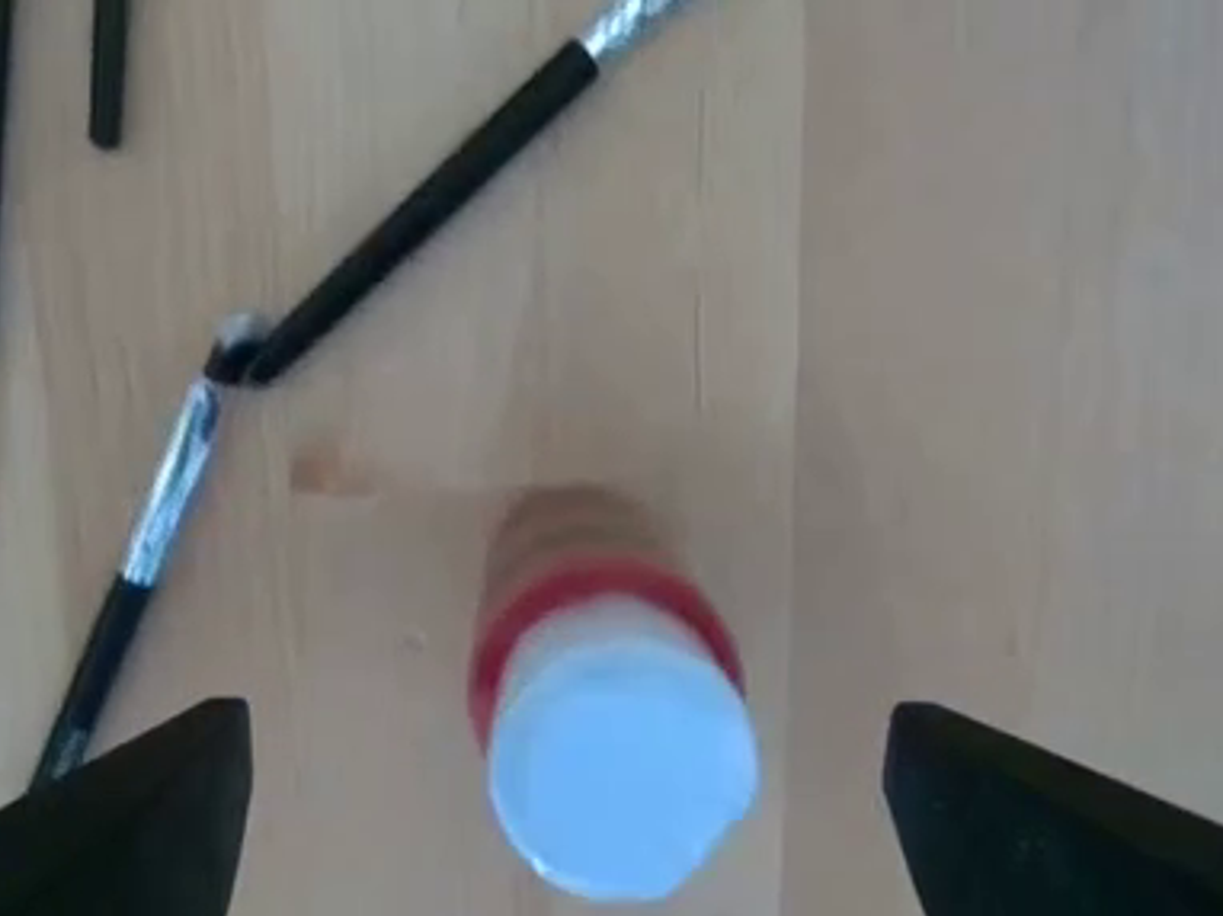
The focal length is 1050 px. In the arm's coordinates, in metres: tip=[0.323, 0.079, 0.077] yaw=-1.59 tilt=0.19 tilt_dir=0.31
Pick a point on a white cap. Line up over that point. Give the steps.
White cap: at (625, 738)
Going straight down, the gripper lands at: (583, 747)
Error right in the picture ≈ 0.004 m
Error up in the picture ≈ 0.003 m
Picture right, in the arm's axes = (cos(yaw), sin(yaw)) = (cos(-1.59), sin(-1.59)) = (-0.019, -1.000)
Picture up, in the arm's axes = (-sin(yaw), cos(yaw)) = (1.000, -0.019)
Move = error right × picture right + error up × picture up = 0.004 × (-0.019, -1.000) + 0.003 × (1.000, -0.019) = (0.003, -0.004) m
New position = tip + move = (0.323, 0.079) + (0.003, -0.004) = (0.326, 0.075) m
Distance to move = √(0.003² + (-0.004)²) = 0.005 m
Already lined up (within 0.02 m)? 0.005 < 0.02, so yes
